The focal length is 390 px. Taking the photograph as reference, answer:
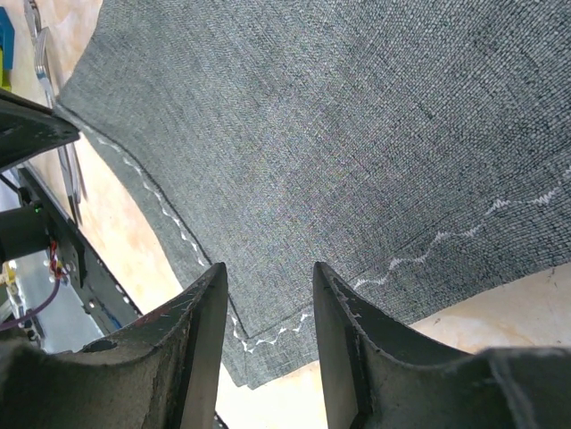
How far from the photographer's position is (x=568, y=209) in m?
0.111

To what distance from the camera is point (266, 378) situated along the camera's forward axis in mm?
234

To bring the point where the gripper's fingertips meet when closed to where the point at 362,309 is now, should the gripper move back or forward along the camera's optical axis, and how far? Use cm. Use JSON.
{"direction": "back", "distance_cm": 5.2}

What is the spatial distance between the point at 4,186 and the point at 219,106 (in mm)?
550

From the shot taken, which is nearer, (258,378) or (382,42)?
(382,42)

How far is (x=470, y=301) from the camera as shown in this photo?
14.1 cm

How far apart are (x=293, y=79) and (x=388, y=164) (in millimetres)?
56

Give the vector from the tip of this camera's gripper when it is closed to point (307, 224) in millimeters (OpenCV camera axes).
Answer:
(16, -17, 38)

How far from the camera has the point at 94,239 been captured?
1.395 feet

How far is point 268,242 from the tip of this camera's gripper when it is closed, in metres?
0.063

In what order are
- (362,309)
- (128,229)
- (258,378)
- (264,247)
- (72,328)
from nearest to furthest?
1. (362,309)
2. (264,247)
3. (258,378)
4. (128,229)
5. (72,328)

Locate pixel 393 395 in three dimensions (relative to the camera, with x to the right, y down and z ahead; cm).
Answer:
(1.4, 2.3, 4.9)

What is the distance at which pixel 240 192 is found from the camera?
0.215m

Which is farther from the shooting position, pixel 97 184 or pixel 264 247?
pixel 97 184

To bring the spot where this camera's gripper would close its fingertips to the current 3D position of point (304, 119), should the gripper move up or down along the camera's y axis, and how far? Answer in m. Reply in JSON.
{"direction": "up", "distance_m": 0.063}

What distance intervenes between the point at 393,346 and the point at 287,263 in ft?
0.432

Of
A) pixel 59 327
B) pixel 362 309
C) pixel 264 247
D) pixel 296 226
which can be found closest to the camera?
pixel 362 309

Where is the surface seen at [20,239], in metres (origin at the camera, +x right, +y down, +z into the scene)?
(-0.327, 0.031, 0.468)

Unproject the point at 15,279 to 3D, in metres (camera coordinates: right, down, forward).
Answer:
(-0.621, 0.149, 0.869)

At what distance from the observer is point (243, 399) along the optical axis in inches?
11.25

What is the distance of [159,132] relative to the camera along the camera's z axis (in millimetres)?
254

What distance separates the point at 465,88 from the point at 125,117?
0.772 feet

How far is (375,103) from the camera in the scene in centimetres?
14.4

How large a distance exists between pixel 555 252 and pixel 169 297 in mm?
283

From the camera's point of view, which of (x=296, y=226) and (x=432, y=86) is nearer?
(x=432, y=86)

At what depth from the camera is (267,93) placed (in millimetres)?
180
